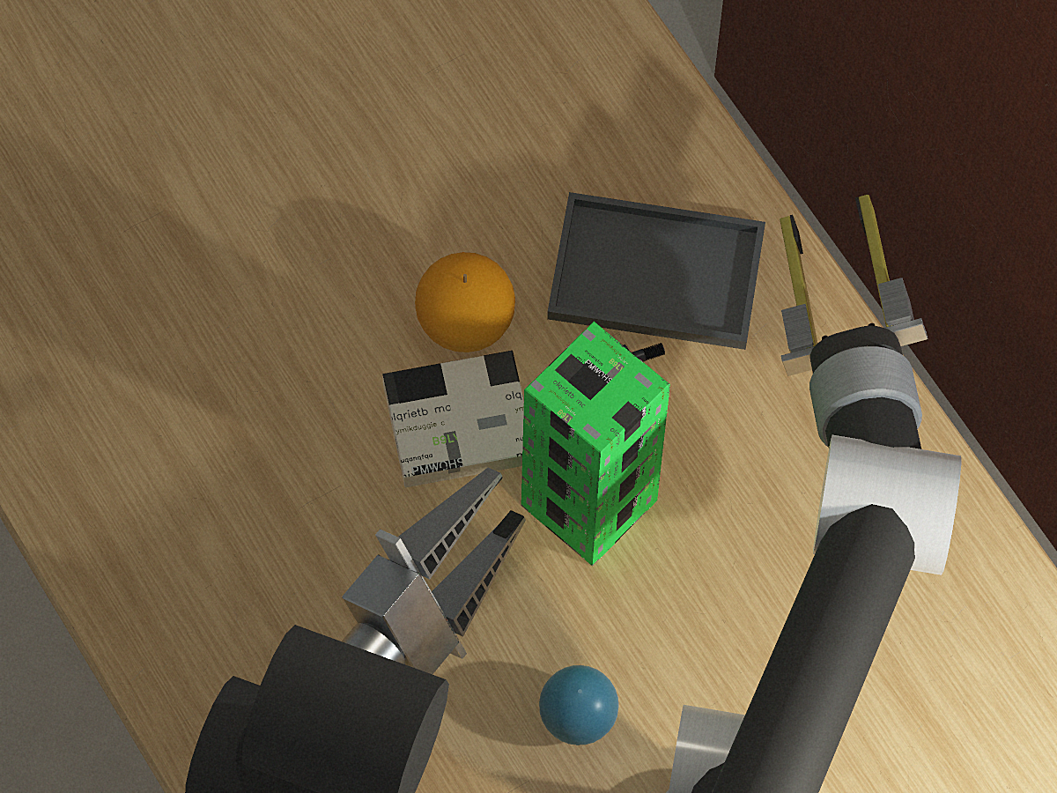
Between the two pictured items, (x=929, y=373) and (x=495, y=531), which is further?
(x=929, y=373)

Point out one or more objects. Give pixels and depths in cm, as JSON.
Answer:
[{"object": "tray", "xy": [656, 270], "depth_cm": 282.9}, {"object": "ball", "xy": [579, 705], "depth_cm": 262.6}]

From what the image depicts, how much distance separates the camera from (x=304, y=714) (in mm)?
2238

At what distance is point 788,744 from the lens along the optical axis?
94.93 inches

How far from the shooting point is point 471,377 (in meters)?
2.770

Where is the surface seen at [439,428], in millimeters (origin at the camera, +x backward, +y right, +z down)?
(-2752, -66, 24)

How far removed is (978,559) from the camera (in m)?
2.736

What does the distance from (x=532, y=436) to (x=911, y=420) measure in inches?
10.43

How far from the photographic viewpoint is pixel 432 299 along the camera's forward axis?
275.3cm

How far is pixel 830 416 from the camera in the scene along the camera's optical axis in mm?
2606

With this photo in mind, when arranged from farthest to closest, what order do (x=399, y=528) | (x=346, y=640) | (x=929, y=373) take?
(x=929, y=373), (x=399, y=528), (x=346, y=640)

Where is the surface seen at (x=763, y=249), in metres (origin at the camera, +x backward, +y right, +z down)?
(-2.841, 0.179, -0.112)

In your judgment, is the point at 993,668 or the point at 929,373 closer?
the point at 993,668

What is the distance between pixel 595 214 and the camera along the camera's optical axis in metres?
2.848

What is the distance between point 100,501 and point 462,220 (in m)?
0.354

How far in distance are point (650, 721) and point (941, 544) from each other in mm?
274

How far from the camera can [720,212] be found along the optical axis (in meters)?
2.854
